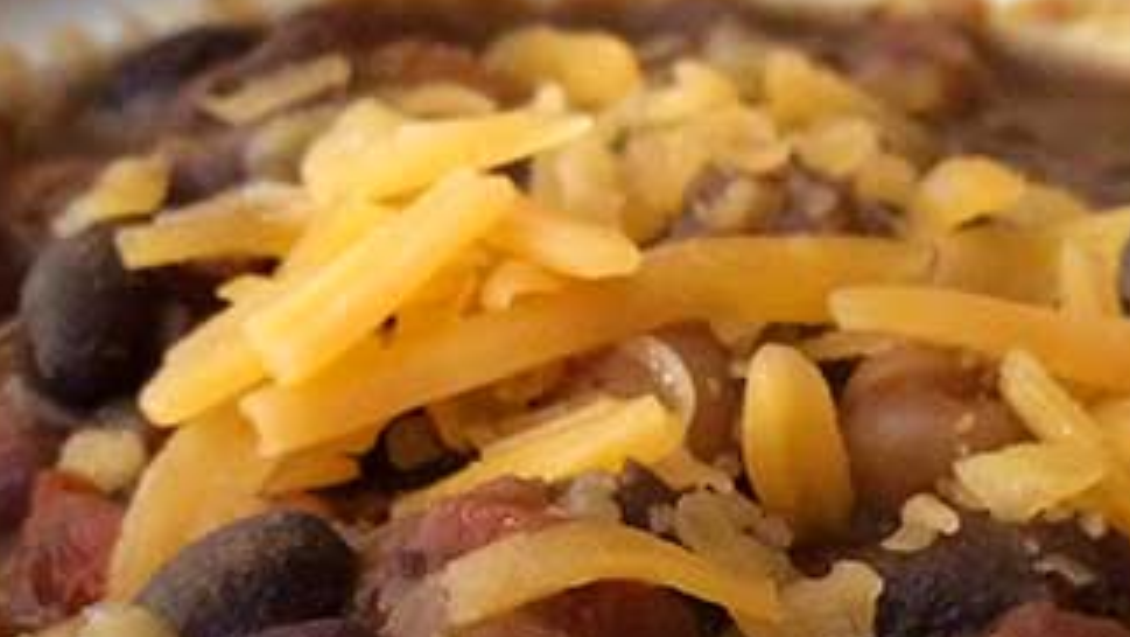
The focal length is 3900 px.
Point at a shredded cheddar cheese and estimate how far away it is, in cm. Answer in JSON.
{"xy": [592, 565], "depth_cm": 17.9}
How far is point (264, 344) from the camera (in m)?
0.20
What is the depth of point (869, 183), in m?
0.22
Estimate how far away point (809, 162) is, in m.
0.22
